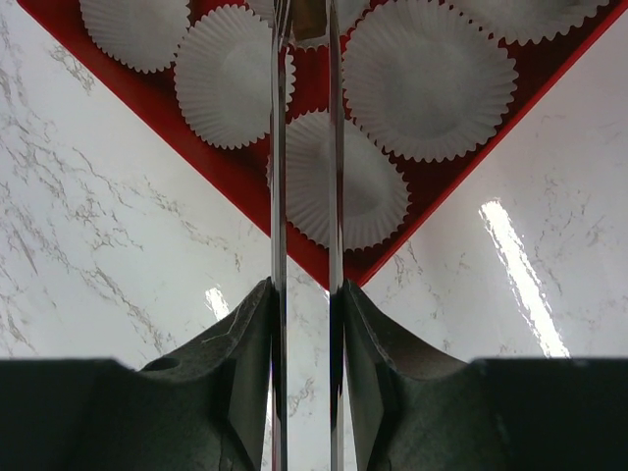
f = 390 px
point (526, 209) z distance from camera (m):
0.20
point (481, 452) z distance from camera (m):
0.04
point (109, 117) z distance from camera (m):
0.28
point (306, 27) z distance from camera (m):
0.15
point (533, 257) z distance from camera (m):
0.20
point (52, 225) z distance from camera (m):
0.33
